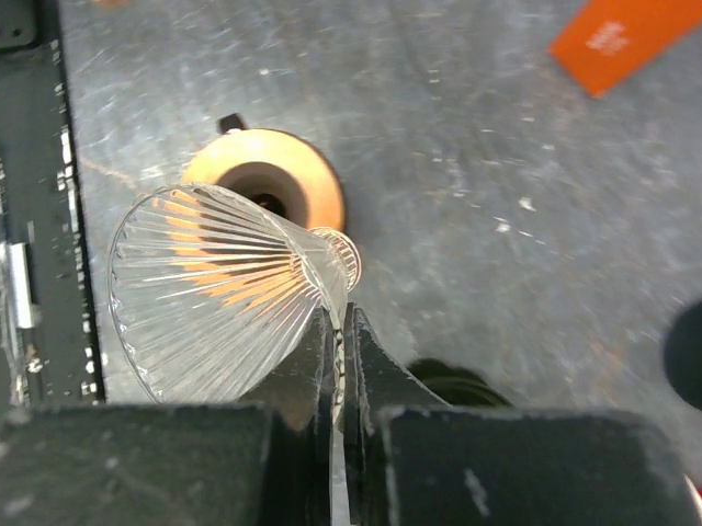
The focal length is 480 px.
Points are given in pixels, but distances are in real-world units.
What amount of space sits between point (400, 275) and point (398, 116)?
12.3cm

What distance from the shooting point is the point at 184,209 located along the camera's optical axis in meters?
0.15

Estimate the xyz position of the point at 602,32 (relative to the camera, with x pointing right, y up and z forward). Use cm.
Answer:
(15.6, 14.3, 29.2)

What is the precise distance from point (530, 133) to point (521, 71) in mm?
47

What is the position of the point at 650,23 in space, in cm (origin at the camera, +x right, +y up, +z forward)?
(16.4, 13.1, 26.0)

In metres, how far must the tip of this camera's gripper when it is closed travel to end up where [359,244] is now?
0.22

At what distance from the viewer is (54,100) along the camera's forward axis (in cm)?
38.0

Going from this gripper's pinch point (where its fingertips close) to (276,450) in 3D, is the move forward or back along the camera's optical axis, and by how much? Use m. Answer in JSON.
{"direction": "back", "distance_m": 0.111}

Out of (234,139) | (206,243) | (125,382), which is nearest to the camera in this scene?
(206,243)

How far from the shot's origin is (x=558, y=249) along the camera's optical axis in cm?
36.3

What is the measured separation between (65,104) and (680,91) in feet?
1.58

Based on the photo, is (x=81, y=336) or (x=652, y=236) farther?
(x=81, y=336)

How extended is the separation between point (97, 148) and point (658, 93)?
43.9cm

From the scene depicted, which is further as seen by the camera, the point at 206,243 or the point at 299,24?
the point at 299,24

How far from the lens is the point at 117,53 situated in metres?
0.38

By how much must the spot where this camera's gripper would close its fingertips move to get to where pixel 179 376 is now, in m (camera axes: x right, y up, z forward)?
(-0.059, -0.024, 0.021)

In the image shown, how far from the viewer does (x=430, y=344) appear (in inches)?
14.54

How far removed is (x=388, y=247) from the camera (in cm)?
36.9

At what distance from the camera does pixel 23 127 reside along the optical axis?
38.1 cm

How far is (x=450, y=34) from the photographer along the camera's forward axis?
36.4cm

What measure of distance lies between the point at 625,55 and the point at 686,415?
268mm

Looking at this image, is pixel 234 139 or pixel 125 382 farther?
pixel 125 382

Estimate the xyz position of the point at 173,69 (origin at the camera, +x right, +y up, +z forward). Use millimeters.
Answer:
(-141, 154, 376)

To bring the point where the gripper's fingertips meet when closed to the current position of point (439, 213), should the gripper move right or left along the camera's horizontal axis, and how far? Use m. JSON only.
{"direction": "right", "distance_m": 0.071}

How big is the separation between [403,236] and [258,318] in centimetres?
20.8

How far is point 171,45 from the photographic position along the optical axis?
37.5cm

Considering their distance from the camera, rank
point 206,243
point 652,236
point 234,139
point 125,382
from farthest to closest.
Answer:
point 125,382, point 652,236, point 234,139, point 206,243
